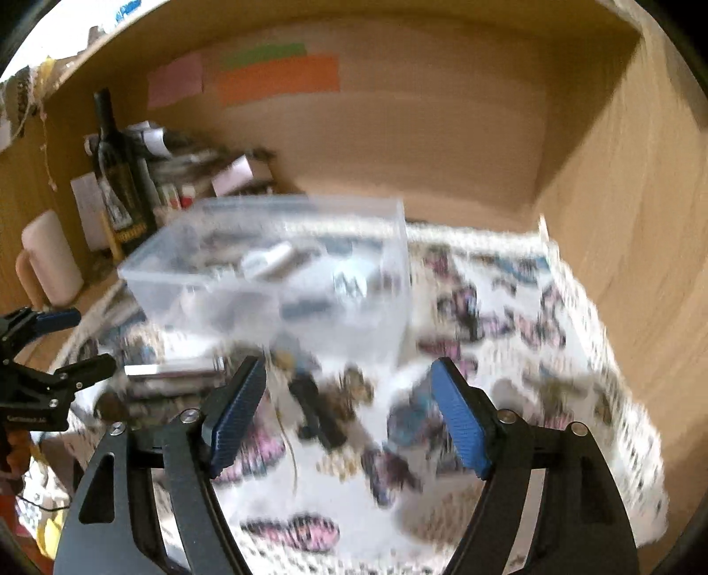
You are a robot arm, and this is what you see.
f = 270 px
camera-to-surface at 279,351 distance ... 216 mm
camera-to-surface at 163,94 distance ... 320 mm
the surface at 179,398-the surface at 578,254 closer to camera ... the surface at 179,398
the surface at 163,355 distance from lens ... 208 mm
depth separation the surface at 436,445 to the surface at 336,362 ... 55 mm
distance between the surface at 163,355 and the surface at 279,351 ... 117 mm
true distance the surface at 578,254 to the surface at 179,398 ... 428 mm
